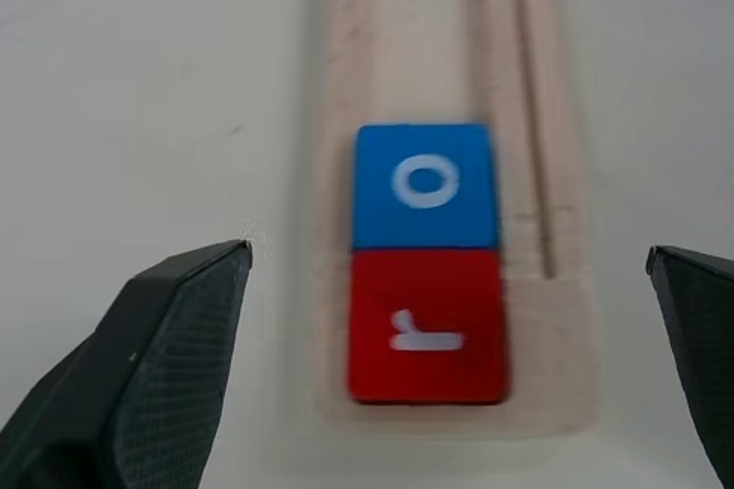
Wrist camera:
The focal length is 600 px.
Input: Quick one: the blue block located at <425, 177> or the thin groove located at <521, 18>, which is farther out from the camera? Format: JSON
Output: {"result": "thin groove"}
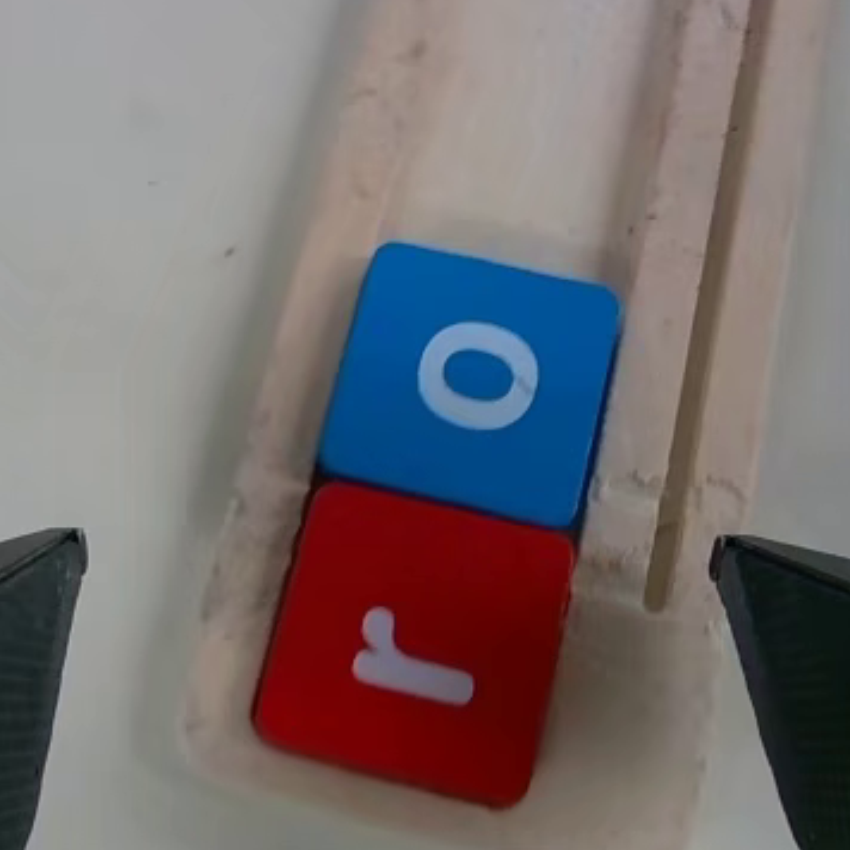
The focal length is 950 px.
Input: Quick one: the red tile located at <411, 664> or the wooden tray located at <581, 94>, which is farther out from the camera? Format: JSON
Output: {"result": "wooden tray"}
